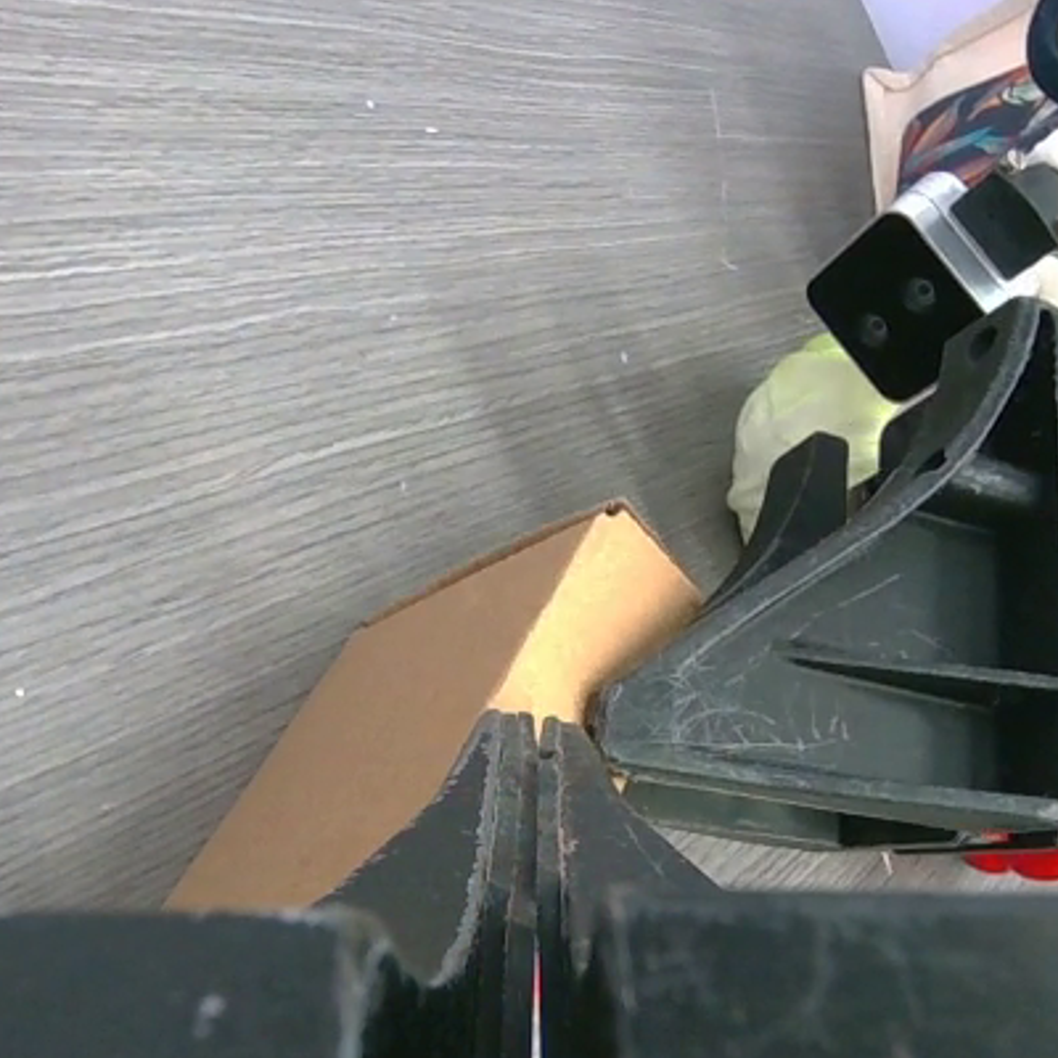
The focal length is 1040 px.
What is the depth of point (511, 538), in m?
0.282
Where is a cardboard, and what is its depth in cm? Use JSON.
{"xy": [532, 628], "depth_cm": 16.7}
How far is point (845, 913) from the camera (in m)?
0.034
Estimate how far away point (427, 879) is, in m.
0.089
